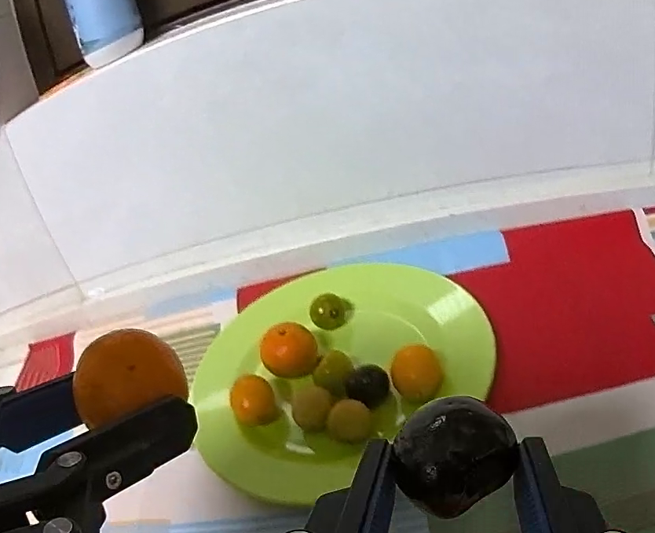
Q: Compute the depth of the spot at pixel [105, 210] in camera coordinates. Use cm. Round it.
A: 42 cm
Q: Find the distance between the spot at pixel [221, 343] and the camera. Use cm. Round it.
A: 38 cm
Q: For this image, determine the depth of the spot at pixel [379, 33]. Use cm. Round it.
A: 33 cm
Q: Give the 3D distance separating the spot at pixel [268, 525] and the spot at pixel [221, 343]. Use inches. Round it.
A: 6 in
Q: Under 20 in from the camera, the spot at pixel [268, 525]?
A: Yes
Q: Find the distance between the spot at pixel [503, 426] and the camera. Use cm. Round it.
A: 10 cm
